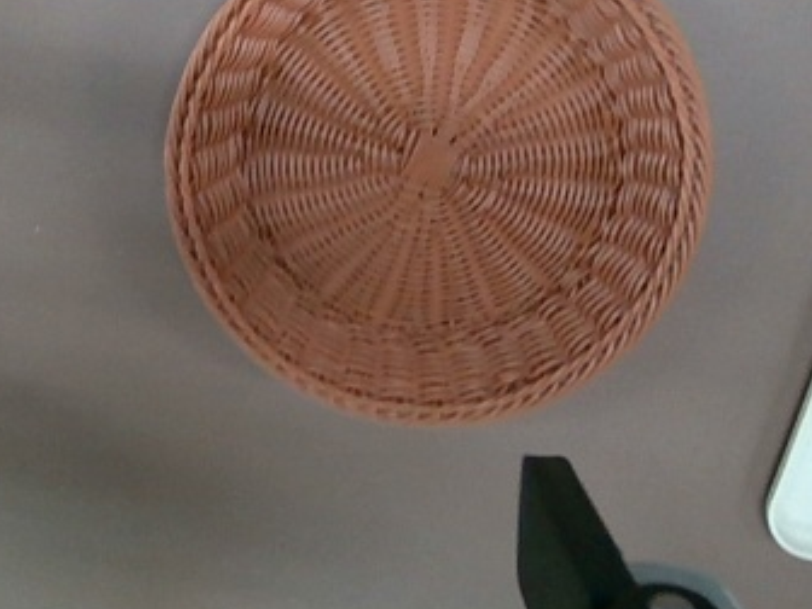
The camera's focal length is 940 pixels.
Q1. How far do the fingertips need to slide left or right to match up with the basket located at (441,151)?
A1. right: 3.3 inches

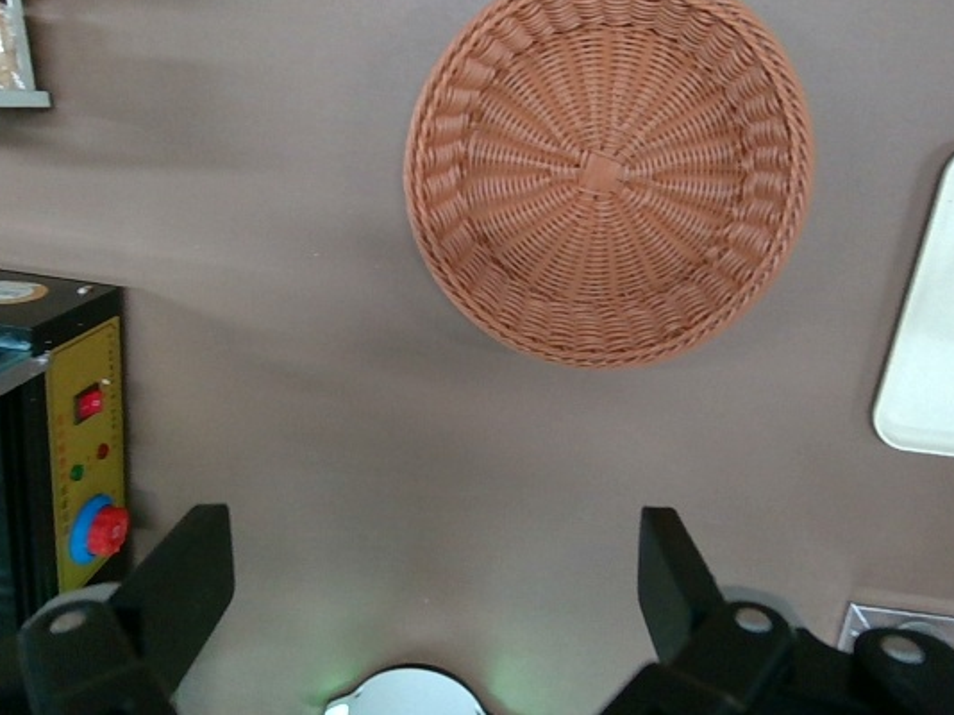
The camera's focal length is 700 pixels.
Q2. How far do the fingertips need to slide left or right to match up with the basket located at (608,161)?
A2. right: 4.1 inches

